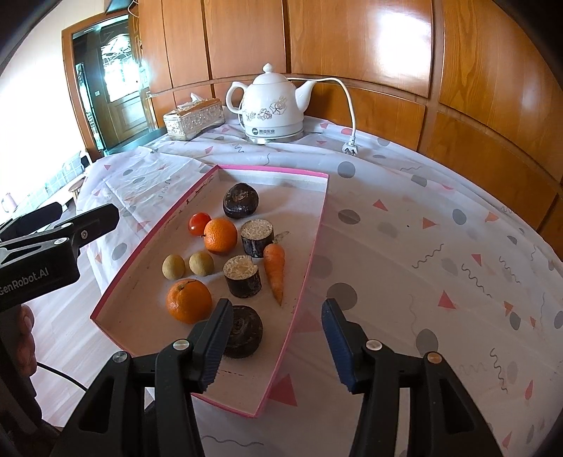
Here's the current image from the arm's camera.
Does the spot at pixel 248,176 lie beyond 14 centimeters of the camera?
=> yes
